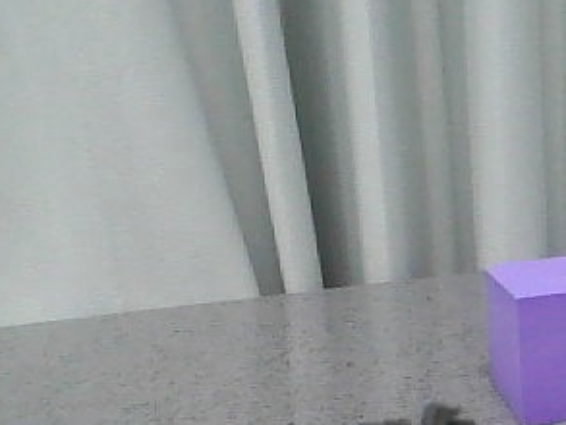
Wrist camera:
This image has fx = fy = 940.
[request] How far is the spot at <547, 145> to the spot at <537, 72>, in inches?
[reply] Around 2.2 inches.
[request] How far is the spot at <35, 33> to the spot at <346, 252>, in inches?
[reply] Around 9.9 inches.
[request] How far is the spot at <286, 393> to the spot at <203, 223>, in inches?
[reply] Around 8.3 inches.
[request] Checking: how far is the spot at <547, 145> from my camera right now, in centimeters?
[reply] Roughly 67.7 centimeters.
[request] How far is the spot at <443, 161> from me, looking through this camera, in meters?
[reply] It's about 0.682 meters away.
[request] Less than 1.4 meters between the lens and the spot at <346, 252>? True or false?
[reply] true
